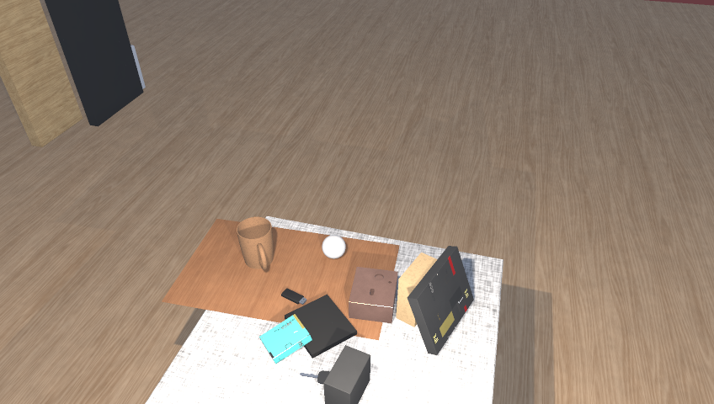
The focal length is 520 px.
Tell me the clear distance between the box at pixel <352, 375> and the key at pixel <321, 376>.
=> Approximately 13 millimeters
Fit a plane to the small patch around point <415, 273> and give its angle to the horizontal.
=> Approximately 0°
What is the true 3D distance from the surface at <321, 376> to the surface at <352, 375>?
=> Approximately 98 millimeters
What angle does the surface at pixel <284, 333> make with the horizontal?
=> Approximately 11°
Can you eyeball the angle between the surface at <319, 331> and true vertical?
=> Approximately 90°
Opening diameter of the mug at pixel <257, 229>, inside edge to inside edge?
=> Approximately 67 millimeters
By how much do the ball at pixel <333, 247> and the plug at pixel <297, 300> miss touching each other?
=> Approximately 108 millimeters
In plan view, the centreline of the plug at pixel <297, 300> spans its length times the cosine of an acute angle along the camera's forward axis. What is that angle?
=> Approximately 59°
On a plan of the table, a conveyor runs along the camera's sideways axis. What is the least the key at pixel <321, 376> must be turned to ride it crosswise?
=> Approximately 80°
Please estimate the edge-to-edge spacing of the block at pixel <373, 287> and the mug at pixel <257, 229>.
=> Approximately 177 millimeters
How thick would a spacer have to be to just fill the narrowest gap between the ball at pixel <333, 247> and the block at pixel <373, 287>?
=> Approximately 67 millimeters
